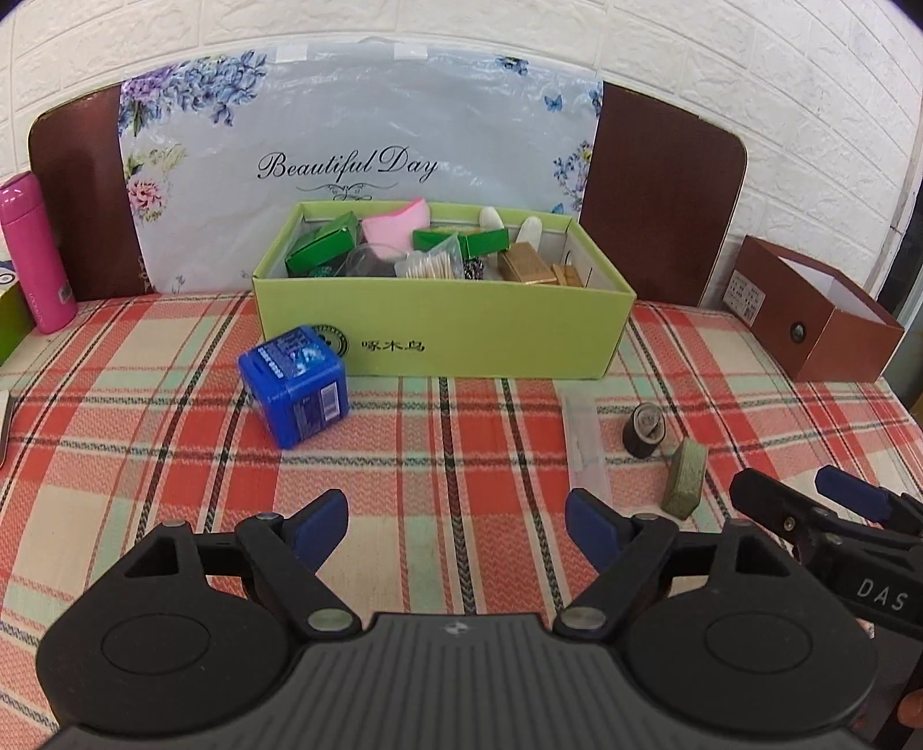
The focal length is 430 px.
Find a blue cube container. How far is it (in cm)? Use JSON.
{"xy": [293, 376], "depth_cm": 25.0}
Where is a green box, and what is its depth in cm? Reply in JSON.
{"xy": [386, 326], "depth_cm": 30.1}
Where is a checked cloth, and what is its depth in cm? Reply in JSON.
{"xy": [136, 428], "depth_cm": 26.3}
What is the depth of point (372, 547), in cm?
23.4
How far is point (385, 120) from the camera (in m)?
0.33
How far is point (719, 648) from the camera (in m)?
0.05
